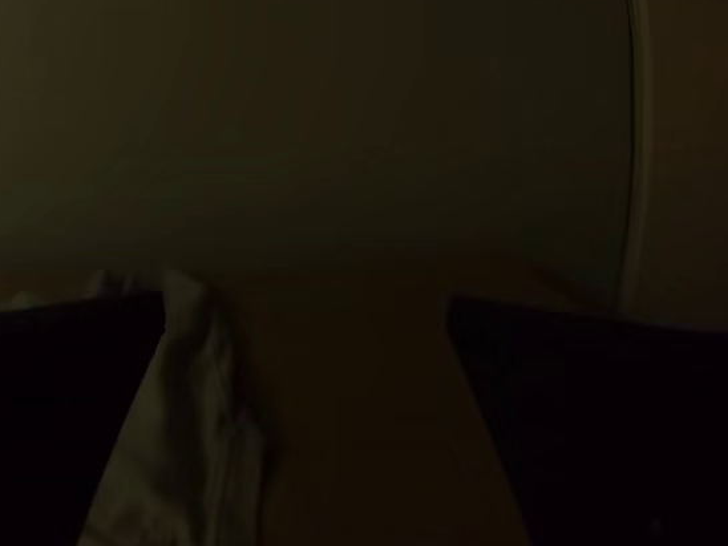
In this image, the depth of the point at (675, 197) is roughly 59 centimetres.
For the point at (640, 198) versus the point at (658, 73), the deeper object is the point at (640, 198).
The 3D distance between the point at (565, 37) and the point at (468, 114) comes to 19 centimetres.
The point at (316, 193) sits 57 centimetres from the camera.
